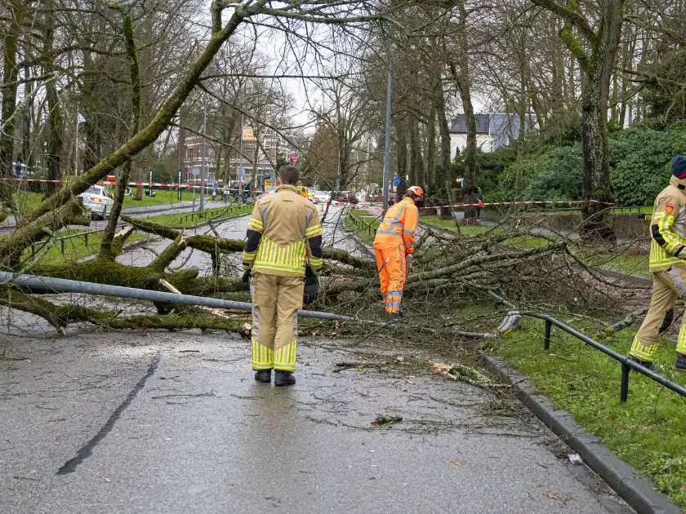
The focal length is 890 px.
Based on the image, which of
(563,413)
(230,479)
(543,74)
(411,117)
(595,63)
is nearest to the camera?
(230,479)

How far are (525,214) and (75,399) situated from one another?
21.9ft

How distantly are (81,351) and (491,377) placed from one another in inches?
153

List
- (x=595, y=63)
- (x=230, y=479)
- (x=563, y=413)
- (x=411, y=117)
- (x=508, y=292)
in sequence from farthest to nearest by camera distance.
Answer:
(x=411, y=117)
(x=595, y=63)
(x=508, y=292)
(x=563, y=413)
(x=230, y=479)

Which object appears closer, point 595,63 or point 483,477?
point 483,477

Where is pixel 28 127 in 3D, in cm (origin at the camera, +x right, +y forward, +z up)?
(-404, 1173, 167)

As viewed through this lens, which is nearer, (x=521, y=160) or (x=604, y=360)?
(x=604, y=360)

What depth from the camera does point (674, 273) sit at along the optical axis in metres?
7.52

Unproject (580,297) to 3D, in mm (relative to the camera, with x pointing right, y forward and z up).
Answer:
(2857, 10621, -487)

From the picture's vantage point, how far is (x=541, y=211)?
467 inches

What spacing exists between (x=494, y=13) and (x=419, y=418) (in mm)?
17782

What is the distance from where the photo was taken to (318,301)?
10.8 meters

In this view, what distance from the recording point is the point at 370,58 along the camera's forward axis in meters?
11.1

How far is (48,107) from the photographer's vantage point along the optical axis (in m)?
11.4

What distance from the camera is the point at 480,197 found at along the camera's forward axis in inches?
1576

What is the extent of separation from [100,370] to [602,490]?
446 centimetres

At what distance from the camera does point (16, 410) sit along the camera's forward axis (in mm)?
6296

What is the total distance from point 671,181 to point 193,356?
15.3 ft

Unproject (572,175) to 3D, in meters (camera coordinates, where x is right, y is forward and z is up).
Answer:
(9.22, 35.40, 3.26)

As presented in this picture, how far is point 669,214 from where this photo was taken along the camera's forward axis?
746cm

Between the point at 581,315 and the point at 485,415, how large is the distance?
3.75m

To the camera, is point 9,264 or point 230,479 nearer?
point 230,479

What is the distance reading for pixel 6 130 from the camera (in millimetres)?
10829
